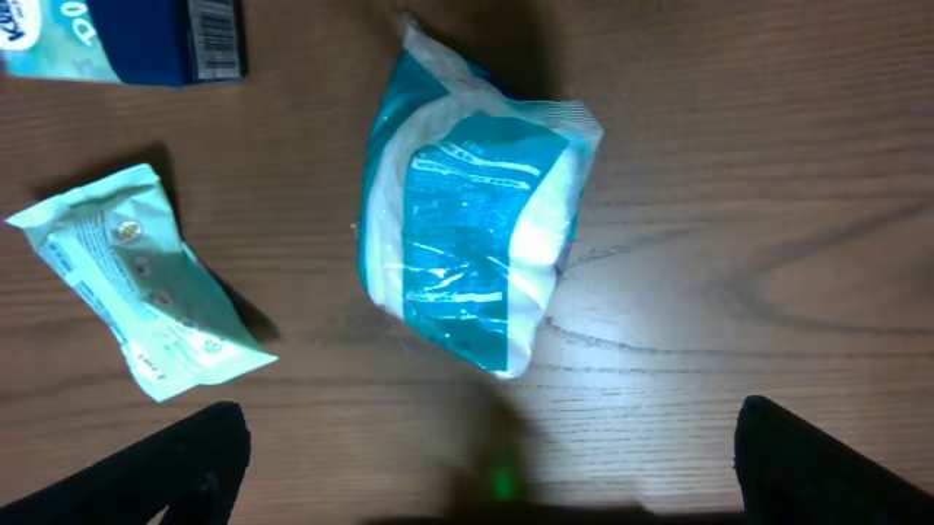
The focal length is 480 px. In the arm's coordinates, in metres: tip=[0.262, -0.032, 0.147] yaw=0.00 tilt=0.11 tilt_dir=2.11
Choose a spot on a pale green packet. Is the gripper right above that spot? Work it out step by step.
Pale green packet: pixel (139, 285)
Spot straight below the gripper: (484, 244)
Error right in the image ≈ -0.173 m
Error up in the image ≈ -0.029 m
Image right, in the arm's axes = (cos(yaw), sin(yaw)) = (cos(0.00), sin(0.00)) = (1.000, 0.000)
Image up, in the arm's axes = (-sin(yaw), cos(yaw)) = (0.000, 1.000)
Move = error right × image right + error up × image up = -0.173 × (1.000, 0.000) + (-0.029) × (0.000, 1.000) = (-0.173, -0.029) m
New position = tip + move = (0.262, -0.032) + (-0.173, -0.029) = (0.089, -0.061) m
Distance to move = √((-0.173)² + (-0.029)²) = 0.175 m
Lined up (within 0.02 m)? 0.175 ≥ 0.02, so no
